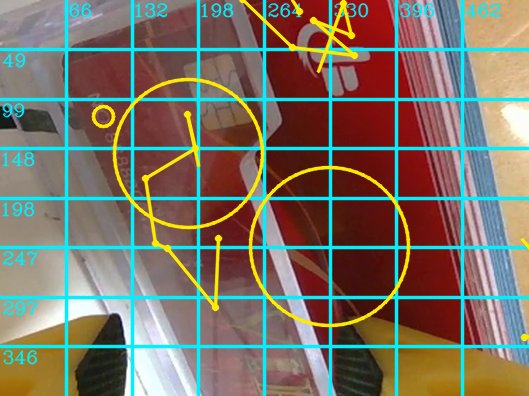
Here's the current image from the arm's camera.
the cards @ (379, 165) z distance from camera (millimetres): 76
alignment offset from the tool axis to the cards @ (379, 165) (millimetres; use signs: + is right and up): (20, 35)
